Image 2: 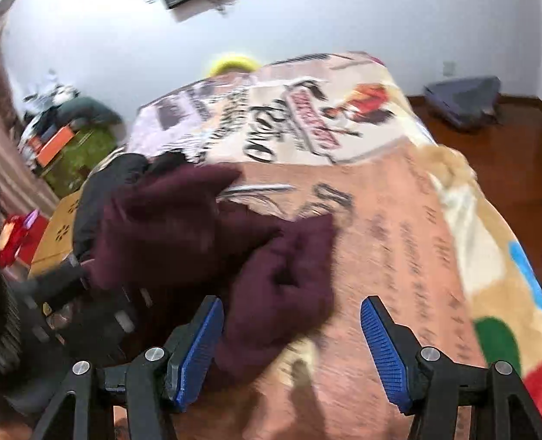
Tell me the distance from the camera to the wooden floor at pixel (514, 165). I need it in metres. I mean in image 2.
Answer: 0.854 metres.
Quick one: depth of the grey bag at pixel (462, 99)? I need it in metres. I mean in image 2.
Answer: 0.980 metres.
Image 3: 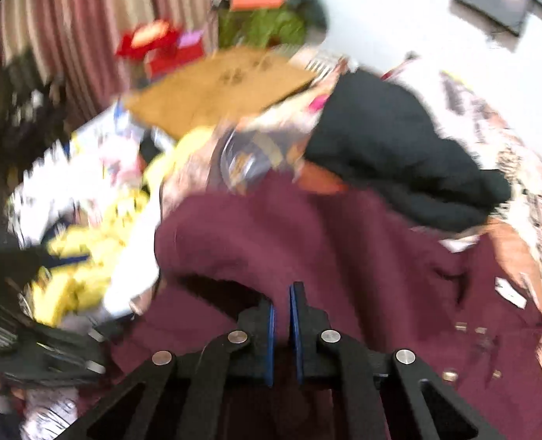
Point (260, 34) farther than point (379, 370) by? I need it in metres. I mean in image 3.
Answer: 1.024 metres.
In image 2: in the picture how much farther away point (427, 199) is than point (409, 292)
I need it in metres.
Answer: 0.069 metres.
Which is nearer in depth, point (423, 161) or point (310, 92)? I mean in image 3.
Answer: Point (423, 161).
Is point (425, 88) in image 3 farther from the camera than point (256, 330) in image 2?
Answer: Yes.
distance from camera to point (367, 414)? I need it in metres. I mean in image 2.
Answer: 0.127 metres.
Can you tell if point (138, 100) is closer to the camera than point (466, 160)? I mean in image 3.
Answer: No.
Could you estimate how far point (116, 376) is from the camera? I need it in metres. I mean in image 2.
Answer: 0.062 metres.
